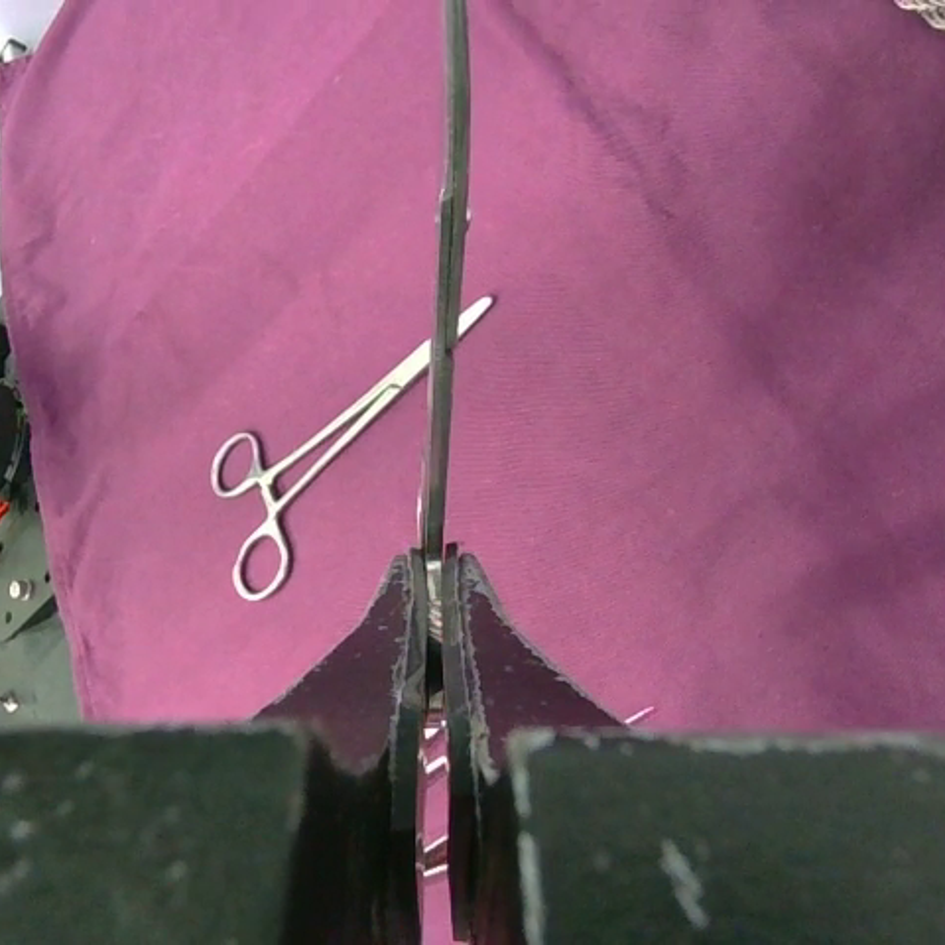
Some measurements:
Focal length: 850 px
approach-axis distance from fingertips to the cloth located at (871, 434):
4.3 centimetres.
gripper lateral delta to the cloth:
Right: 9.5 centimetres.
